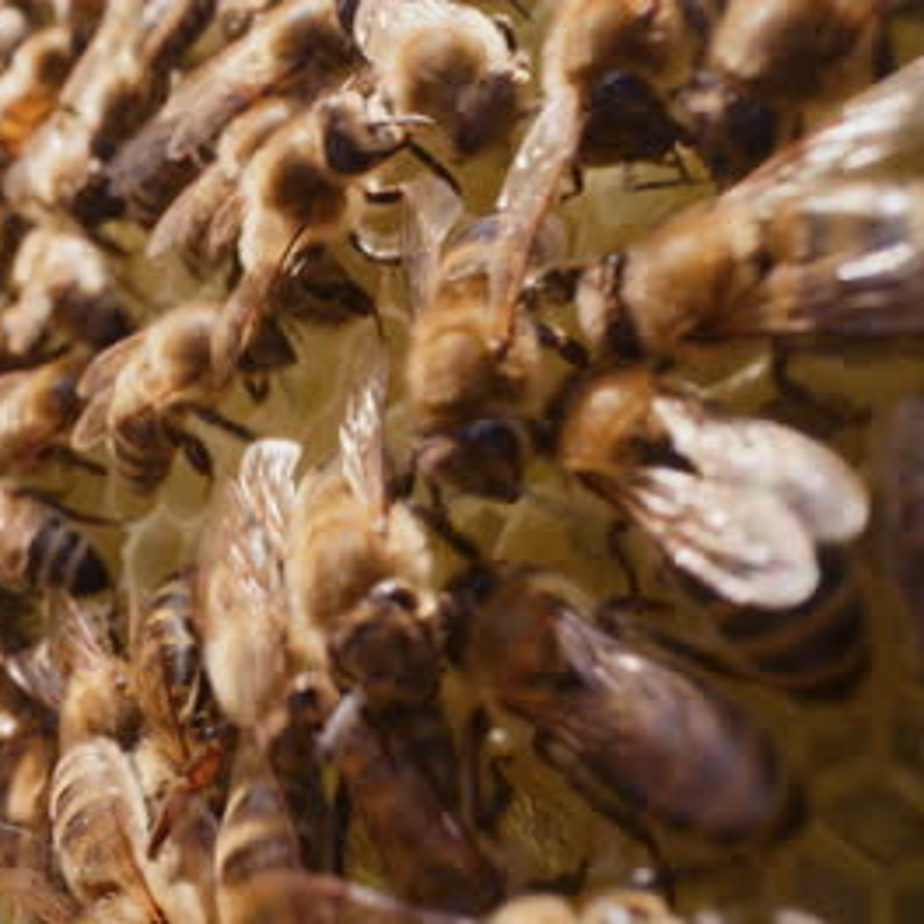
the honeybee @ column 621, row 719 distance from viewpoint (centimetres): 6
